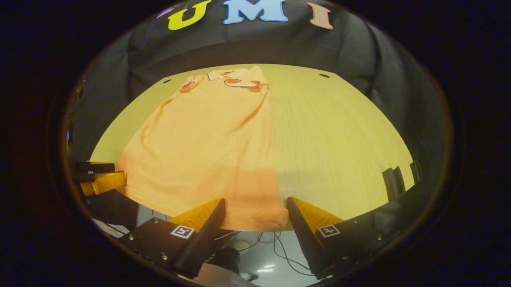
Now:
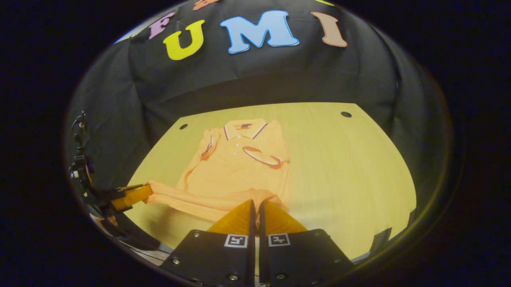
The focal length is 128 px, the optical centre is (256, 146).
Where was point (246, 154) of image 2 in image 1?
[227, 86]
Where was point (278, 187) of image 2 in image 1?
[258, 103]
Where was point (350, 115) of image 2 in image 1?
[329, 77]
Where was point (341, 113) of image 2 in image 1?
[320, 74]
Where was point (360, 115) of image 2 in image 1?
[338, 79]
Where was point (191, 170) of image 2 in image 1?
[169, 101]
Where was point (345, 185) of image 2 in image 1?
[328, 110]
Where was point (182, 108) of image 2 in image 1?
[166, 70]
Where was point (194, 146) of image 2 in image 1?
[175, 89]
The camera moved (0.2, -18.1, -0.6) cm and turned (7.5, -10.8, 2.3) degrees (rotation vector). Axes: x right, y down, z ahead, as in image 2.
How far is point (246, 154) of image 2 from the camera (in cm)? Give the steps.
Match in image 1: (227, 86)
Lens distortion: too large to triangulate
Depth ≈ 37.5 cm
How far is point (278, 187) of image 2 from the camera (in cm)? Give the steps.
Match in image 1: (258, 103)
Lens distortion: too large to triangulate
Depth ≈ 28.2 cm
